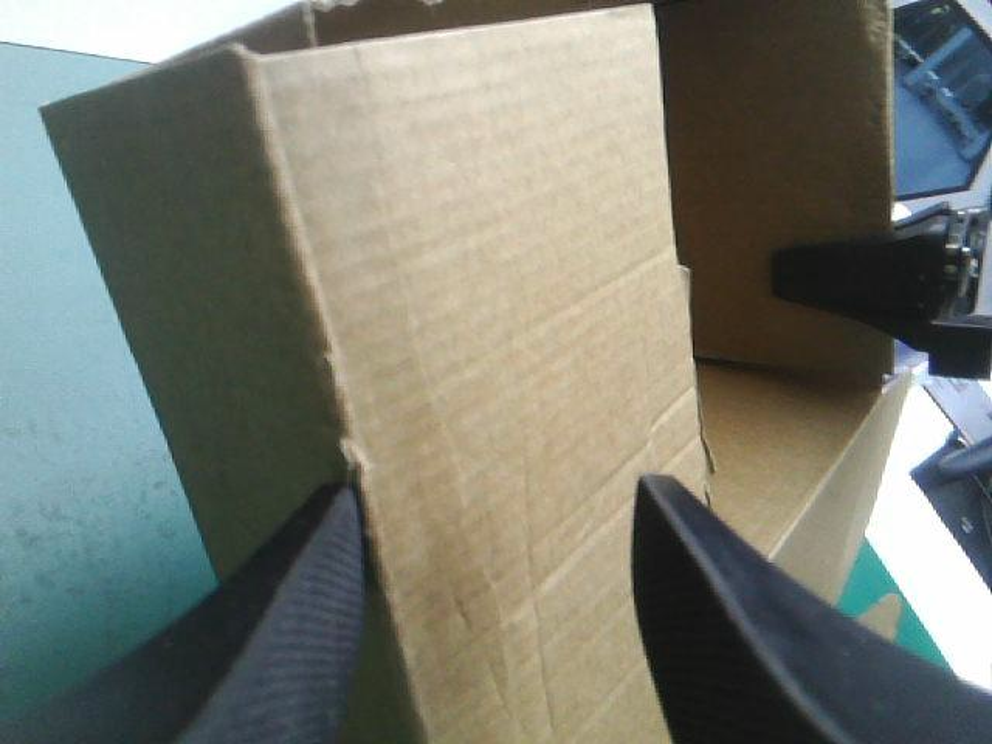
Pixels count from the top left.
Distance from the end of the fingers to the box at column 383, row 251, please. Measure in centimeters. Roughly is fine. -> about 5 centimeters
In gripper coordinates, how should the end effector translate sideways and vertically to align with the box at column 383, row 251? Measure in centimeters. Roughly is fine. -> left by 2 centimeters, up by 4 centimeters
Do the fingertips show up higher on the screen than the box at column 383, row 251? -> no
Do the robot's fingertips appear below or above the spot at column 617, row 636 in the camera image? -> above
